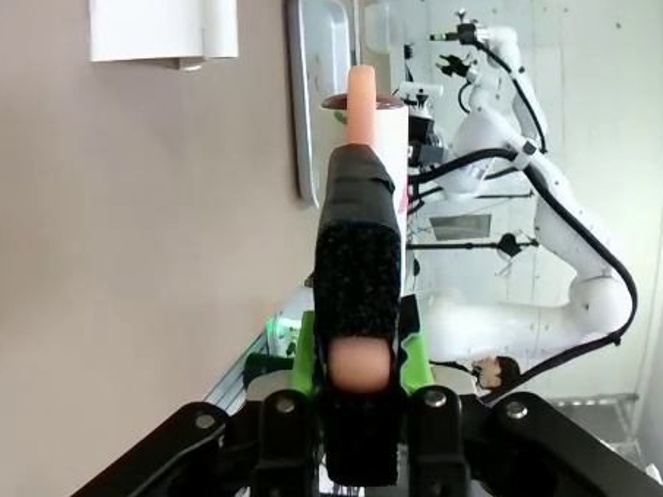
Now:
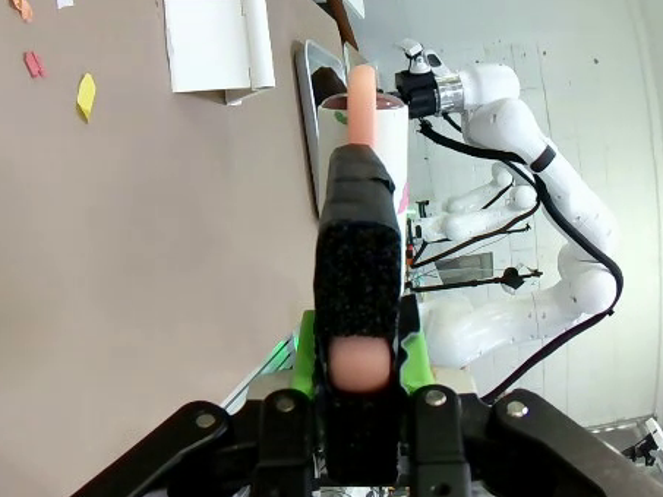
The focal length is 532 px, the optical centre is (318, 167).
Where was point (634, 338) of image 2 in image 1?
hidden
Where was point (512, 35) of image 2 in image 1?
out of view
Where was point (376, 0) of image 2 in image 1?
out of view
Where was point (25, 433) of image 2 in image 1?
out of view
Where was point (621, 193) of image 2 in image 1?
[629, 166]
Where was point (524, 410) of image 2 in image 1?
on the gripper
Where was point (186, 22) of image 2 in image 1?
out of view
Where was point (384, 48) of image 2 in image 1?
out of view
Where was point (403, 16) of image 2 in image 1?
out of view
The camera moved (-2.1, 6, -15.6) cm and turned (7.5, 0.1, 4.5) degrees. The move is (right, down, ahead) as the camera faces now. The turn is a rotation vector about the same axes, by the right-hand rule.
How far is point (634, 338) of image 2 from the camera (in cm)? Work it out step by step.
Same point in image 1: hidden, so can't triangulate
Depth by eye ≈ 353.8 cm
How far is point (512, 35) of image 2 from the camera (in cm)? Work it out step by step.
Same point in image 1: out of view, so can't triangulate
Depth by eye ≈ 370.0 cm
